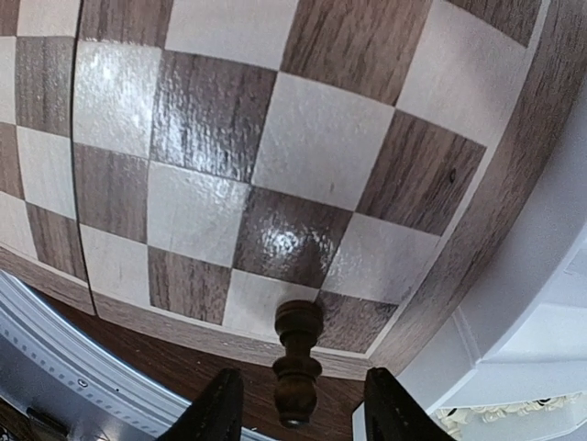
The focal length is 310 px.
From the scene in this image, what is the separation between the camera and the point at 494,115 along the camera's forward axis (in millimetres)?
69

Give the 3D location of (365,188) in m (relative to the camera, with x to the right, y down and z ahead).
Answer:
(0.018, -0.008, 0.082)

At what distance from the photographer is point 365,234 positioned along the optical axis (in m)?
0.089

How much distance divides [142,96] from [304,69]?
4.2 centimetres

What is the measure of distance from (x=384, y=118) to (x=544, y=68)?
0.051 metres

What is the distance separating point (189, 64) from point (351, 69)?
0.039m

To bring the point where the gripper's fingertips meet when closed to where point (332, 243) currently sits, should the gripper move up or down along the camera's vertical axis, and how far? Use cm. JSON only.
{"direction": "up", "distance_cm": 4.7}

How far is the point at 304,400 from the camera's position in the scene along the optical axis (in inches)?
2.98

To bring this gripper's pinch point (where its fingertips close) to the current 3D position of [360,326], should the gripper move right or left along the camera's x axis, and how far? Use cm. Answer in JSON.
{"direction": "right", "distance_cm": 2.2}

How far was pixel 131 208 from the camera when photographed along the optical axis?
87 millimetres

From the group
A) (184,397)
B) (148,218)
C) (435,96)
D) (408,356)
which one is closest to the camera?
(435,96)

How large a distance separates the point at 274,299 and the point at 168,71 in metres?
0.078

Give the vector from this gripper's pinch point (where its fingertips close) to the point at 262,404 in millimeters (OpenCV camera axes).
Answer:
(-27, 79, 104)

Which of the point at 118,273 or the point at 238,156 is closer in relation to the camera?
the point at 238,156

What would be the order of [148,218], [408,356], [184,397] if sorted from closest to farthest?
[148,218] → [408,356] → [184,397]

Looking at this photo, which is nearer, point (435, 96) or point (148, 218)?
point (435, 96)

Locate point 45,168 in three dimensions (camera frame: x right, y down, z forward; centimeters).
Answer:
(-8.6, -1.7, 8.1)

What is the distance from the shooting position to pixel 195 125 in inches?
2.93

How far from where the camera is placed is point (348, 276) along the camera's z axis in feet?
0.320

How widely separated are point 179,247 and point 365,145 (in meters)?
0.064

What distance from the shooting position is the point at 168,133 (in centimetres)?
7.6

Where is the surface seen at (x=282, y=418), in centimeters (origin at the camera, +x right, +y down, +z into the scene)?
(-0.5, 5.6, 7.5)

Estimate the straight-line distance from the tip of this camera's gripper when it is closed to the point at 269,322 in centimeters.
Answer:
2.7

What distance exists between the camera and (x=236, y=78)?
0.068 metres

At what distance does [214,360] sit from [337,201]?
0.137 m

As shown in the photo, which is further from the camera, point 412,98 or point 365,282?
point 365,282

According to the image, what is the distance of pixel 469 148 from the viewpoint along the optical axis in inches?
2.93
